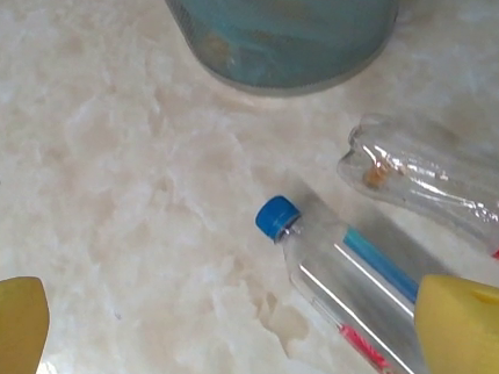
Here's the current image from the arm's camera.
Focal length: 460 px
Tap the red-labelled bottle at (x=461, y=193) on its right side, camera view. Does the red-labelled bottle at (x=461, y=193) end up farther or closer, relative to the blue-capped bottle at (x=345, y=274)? Closer.
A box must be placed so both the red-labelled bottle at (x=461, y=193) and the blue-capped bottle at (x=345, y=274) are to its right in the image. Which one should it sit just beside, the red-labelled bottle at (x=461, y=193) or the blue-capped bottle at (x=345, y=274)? The blue-capped bottle.
